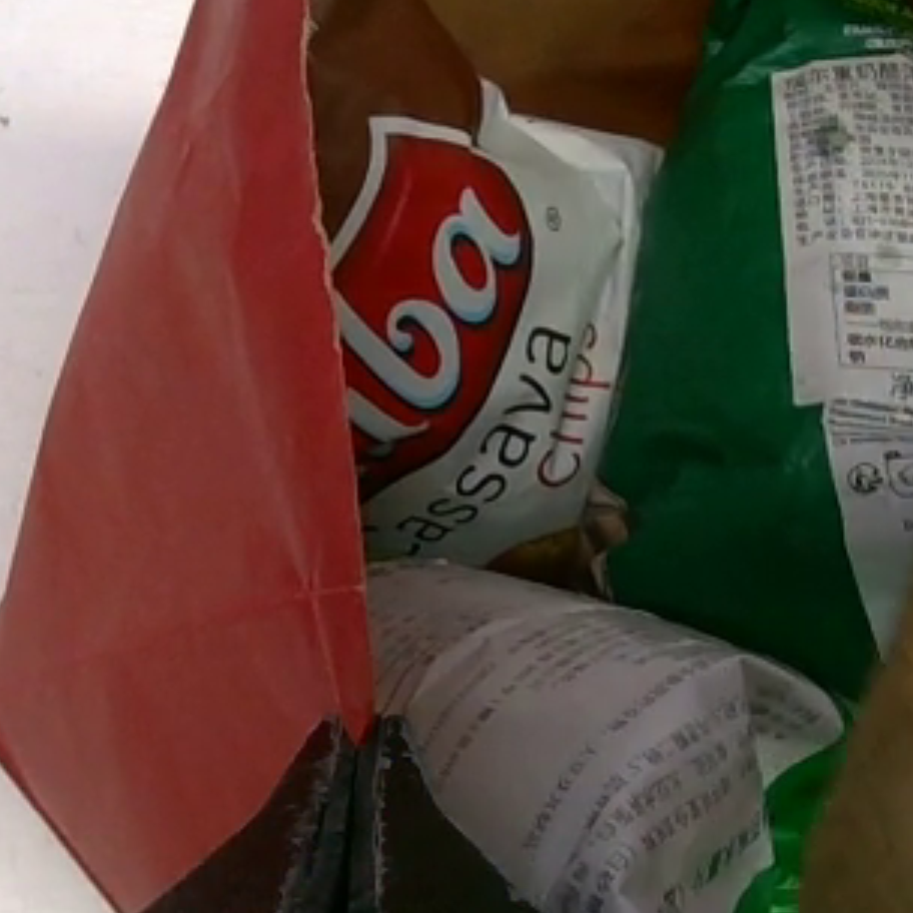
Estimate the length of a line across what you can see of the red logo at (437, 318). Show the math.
Real size ≈ 6.7 cm
Opposite edges: (421, 123), (448, 450)
Size in the image = sqrt((448 - 421)^2 + (450 - 123)^2) = 328 px
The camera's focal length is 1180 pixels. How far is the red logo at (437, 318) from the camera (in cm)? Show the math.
Distance = focal length * real size / size in the image = 1180 * 6.7 / 328 = 24.1 cm
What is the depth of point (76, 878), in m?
0.364
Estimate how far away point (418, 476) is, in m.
0.258
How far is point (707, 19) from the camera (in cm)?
28.1
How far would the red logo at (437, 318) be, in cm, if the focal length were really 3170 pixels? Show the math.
Distance = focal length * real size / size in the image = 3170 * 6.7 / 328 = 64.8 cm
